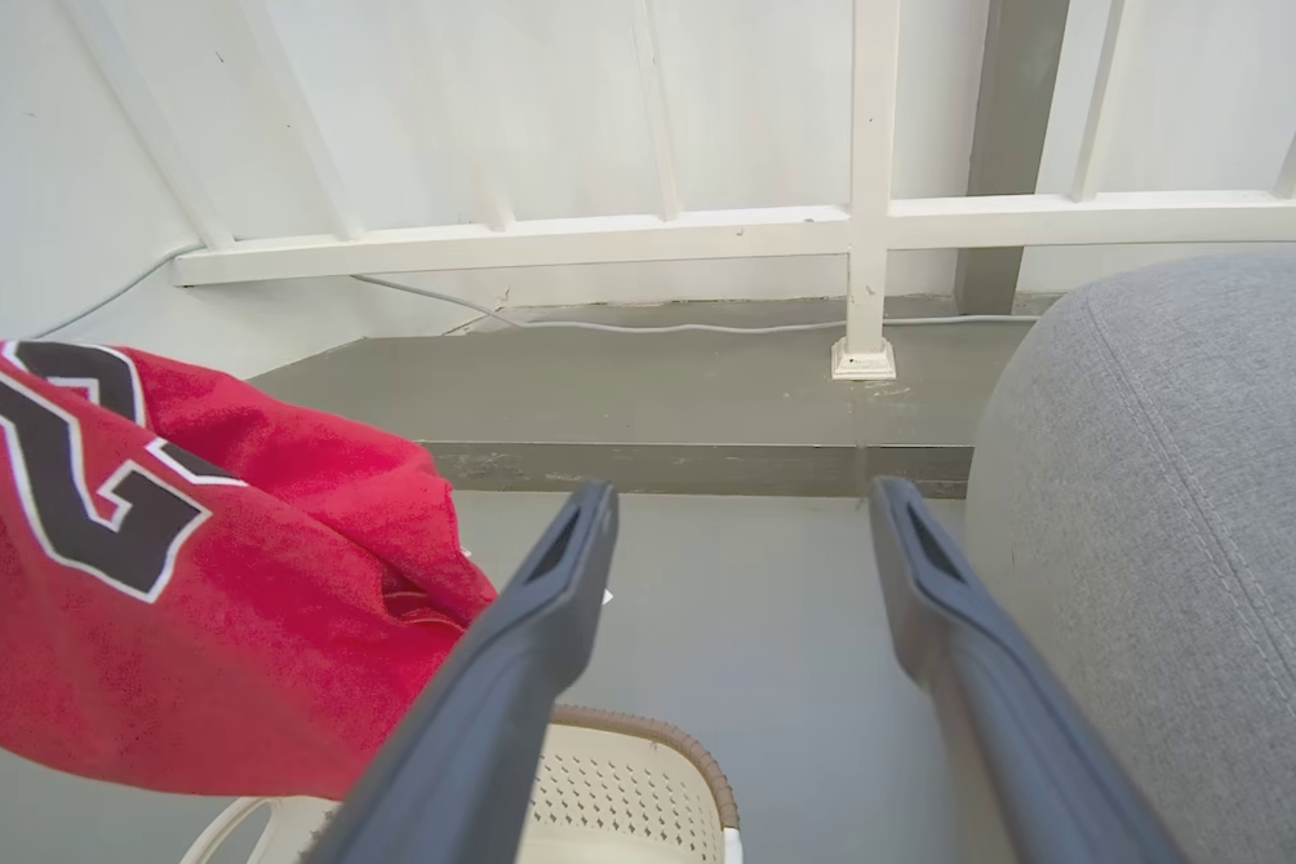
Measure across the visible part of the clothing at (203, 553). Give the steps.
Physical size ≈ 14.5 cm
Edge pixels: (168, 790), (230, 377)
Apparent size = √((230 − 168)² + (790 − 377)²) = 418 px
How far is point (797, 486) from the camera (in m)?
0.67
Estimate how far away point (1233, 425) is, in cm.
24.2
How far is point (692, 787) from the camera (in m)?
0.36
